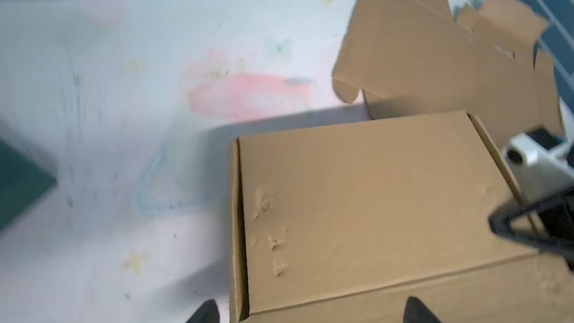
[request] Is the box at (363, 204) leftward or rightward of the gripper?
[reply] Right
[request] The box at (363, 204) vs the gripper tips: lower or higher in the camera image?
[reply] Higher
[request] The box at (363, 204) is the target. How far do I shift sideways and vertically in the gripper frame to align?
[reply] Right 5.6cm, down 6.0cm
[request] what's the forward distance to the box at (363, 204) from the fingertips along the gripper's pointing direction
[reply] 14.4cm
